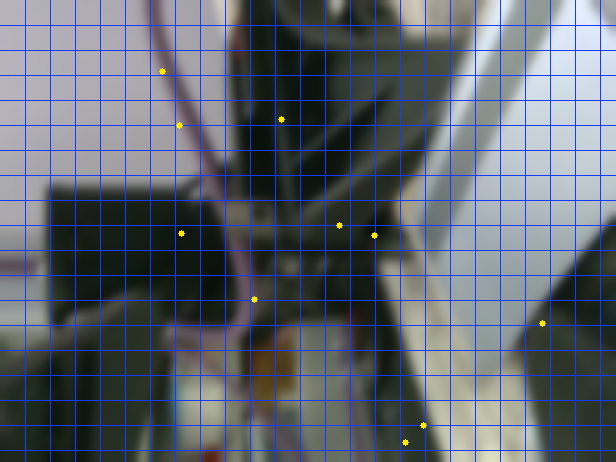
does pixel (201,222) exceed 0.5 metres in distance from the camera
no
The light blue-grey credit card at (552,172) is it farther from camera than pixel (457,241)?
no
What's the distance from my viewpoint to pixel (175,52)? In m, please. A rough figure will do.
The photo places pixel (175,52) at a depth of 0.70 metres.
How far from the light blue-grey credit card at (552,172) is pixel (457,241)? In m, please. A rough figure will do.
Pixel (457,241) and the light blue-grey credit card at (552,172) sit about 0.04 metres from each other.
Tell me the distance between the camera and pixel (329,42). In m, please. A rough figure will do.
Pixel (329,42) appears at a camera distance of 0.21 metres.
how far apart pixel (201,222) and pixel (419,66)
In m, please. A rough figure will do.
Between pixel (201,222) and pixel (419,66), the distance is 0.14 metres.
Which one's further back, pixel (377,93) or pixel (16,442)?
Between pixel (377,93) and pixel (16,442), the one lying at greater depth is pixel (377,93).
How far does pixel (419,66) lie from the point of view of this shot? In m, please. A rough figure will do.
In this image, the depth of pixel (419,66) is roughly 0.18 metres.
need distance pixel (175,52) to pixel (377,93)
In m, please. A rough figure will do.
The vector from pixel (175,52) to pixel (377,93) has a length of 0.55 metres.
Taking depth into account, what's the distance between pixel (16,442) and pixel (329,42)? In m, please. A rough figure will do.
The real-world distance between pixel (16,442) and pixel (329,42) is approximately 0.15 metres.
